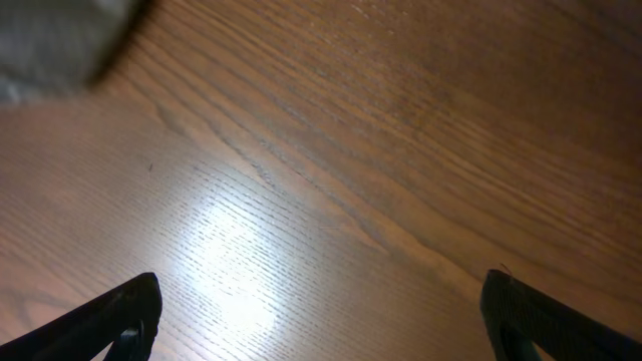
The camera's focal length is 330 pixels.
Could you estimate how far pixel <370, 93> is from the camera? Give it in centimeters. Number only.
22.9
Could you work out the distance between pixel <506, 52> and pixel <370, 93>? Give it in centimeters. Number only.
9.2
At what distance from the camera does pixel <356, 109> appear? Give it in centimeters. Number only.
23.2
Range to pixel <202, 200>? Give it in centimeters. Number only.
25.9
